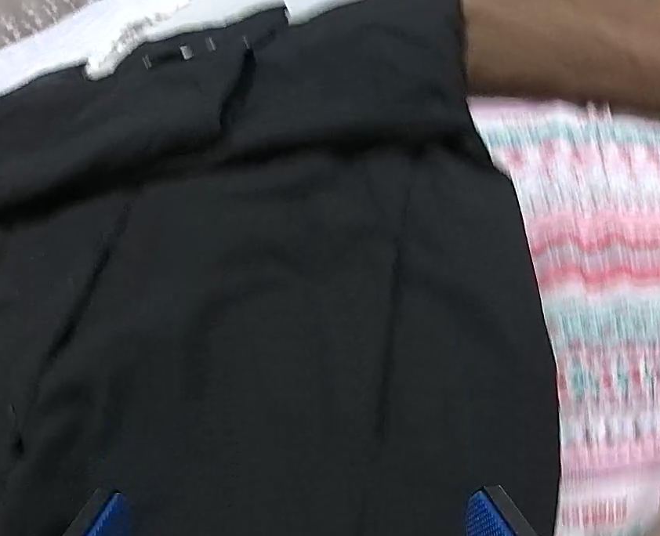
Question: Which is nearer to us in this shot, the spot at (643, 73) or the spot at (589, 238)?
Answer: The spot at (589, 238)

Question: The spot at (515, 461) and the spot at (378, 329): distance, in cm? Roughly is fine. Write numbers in words.
Answer: Nine centimetres

Question: What's the depth to the spot at (538, 62), in cm? Roughly is fine. Write numbers in words.
Answer: Thirty-nine centimetres

Question: does the spot at (515, 461) exceed 10 centimetres in distance from the camera
Answer: Yes

Question: Which one is deeper in the image, the spot at (378, 329) or the spot at (37, 99)?
Answer: The spot at (37, 99)

